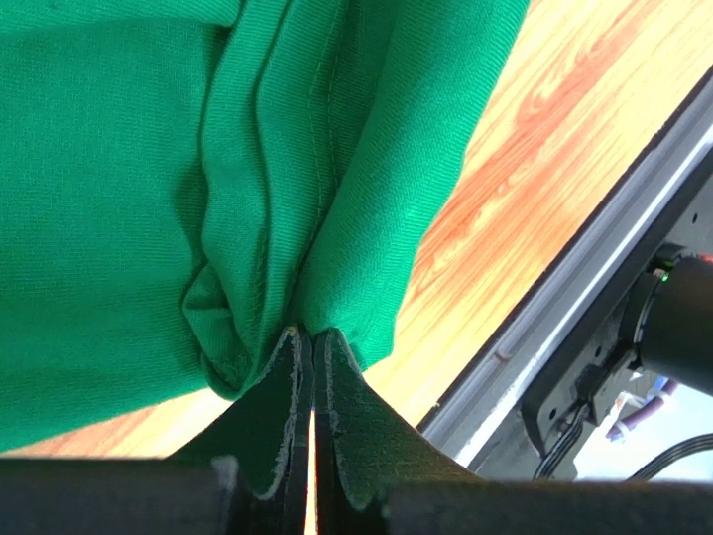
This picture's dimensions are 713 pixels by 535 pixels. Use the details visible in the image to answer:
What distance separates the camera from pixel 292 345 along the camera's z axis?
5.04 inches

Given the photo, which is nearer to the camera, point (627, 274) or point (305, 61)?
point (305, 61)

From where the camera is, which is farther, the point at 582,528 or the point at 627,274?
the point at 627,274

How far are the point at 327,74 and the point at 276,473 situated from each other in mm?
98

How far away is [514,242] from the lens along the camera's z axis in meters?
0.252

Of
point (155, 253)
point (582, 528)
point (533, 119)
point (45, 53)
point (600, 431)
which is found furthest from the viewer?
point (600, 431)

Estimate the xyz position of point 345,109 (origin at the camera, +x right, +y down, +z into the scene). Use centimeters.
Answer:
(-0.3, -3.5, 14.5)

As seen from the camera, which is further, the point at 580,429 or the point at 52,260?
the point at 580,429

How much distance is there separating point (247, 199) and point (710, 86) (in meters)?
0.327

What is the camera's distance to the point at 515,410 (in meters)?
0.301

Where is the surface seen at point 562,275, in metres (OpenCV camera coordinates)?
(0.103, 0.004, 0.329)

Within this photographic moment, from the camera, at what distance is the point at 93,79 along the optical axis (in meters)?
0.118

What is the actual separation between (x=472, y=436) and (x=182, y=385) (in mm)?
164

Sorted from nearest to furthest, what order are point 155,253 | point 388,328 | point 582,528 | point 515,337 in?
point 582,528 → point 155,253 → point 388,328 → point 515,337

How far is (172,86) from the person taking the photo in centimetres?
12.9

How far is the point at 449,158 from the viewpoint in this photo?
0.145 metres

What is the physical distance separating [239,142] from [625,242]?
24.8cm

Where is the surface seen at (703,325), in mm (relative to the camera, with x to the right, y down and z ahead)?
(162, 27, 310)

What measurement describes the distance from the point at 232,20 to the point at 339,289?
0.197 feet

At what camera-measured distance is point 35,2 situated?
0.103 m

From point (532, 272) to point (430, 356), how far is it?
0.064 m

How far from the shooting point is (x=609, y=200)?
34.4 cm

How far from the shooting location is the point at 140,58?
12.2 centimetres
